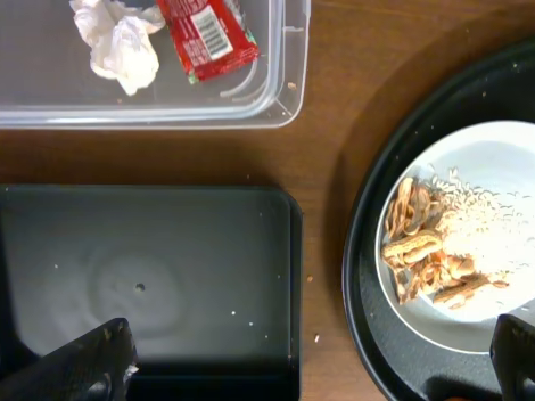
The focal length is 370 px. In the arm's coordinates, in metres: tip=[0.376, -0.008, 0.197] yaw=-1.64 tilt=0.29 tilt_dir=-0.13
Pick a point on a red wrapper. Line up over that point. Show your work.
Red wrapper: pixel (215, 44)
Going straight down, the gripper lands at: (311, 205)
Error right in the image ≈ -0.066 m
Error up in the image ≈ 0.116 m
Image right, in the arm's axes = (cos(yaw), sin(yaw)) = (cos(-1.64), sin(-1.64)) = (-0.069, -0.998)
Image up, in the arm's axes = (-sin(yaw), cos(yaw)) = (0.998, -0.069)
Move = error right · image right + error up · image up = -0.066 · (-0.069, -0.998) + 0.116 · (0.998, -0.069) = (0.120, 0.058) m
Target = tip + move = (0.376, -0.008) + (0.120, 0.058) = (0.496, 0.050) m
Length of the move = √(0.120² + 0.058²) = 0.133 m
Already lined up (within 0.02 m)? 0.133 ≥ 0.02, so no
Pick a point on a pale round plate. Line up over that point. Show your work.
Pale round plate: pixel (511, 155)
Going straight down, the gripper lands at: (311, 205)
Error right in the image ≈ 0.157 m
Error up in the image ≈ 0.041 m
Image right, in the arm's axes = (cos(yaw), sin(yaw)) = (cos(-1.64), sin(-1.64)) = (-0.069, -0.998)
Image up, in the arm's axes = (-sin(yaw), cos(yaw)) = (0.998, -0.069)
Move = error right · image right + error up · image up = 0.157 · (-0.069, -0.998) + 0.041 · (0.998, -0.069) = (0.030, -0.160) m
Target = tip + move = (0.376, -0.008) + (0.030, -0.160) = (0.406, -0.168) m
Length of the move = √(0.030² + (-0.160)²) = 0.163 m
Already lined up (within 0.02 m)? 0.163 ≥ 0.02, so no
